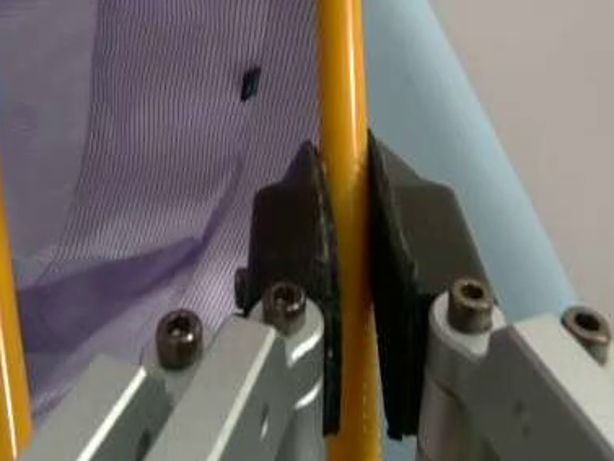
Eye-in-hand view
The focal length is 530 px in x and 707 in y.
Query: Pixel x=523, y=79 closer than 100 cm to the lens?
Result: Yep
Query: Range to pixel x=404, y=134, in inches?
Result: 20.0 in
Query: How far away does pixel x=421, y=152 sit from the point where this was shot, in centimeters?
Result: 51.0 cm
